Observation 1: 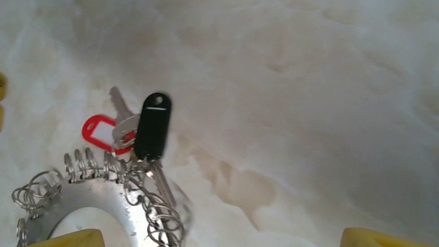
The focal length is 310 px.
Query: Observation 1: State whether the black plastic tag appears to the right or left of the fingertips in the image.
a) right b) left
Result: b
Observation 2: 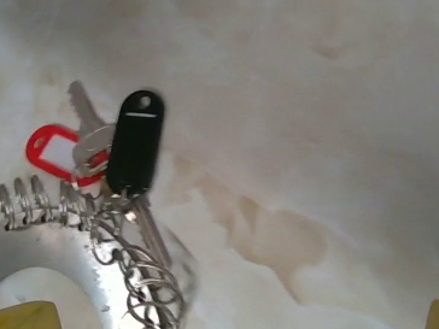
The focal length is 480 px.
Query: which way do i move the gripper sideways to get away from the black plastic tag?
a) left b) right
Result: b
